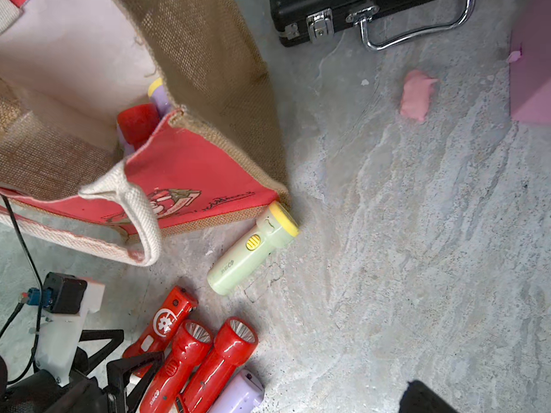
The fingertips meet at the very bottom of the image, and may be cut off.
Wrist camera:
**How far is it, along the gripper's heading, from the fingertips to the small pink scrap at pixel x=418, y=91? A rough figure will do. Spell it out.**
twenty-eight centimetres

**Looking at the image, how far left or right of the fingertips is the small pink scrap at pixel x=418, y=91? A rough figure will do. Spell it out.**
right eighteen centimetres

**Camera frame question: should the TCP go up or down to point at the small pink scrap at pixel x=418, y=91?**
up

